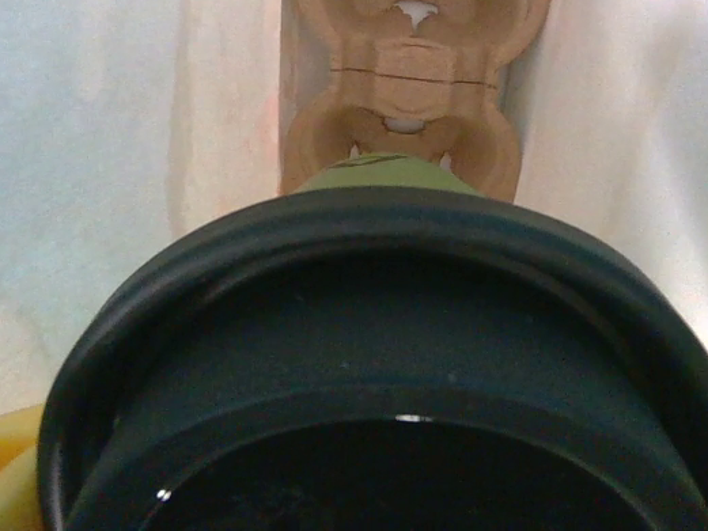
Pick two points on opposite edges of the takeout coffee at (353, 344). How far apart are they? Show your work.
True size ≈ 7.7 cm
Endpoints: (76, 344), (700, 344)
Size in the image = 700 − 76 = 624 px
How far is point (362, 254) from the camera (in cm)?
6.5
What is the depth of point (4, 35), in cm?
26.7
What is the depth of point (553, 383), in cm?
5.7
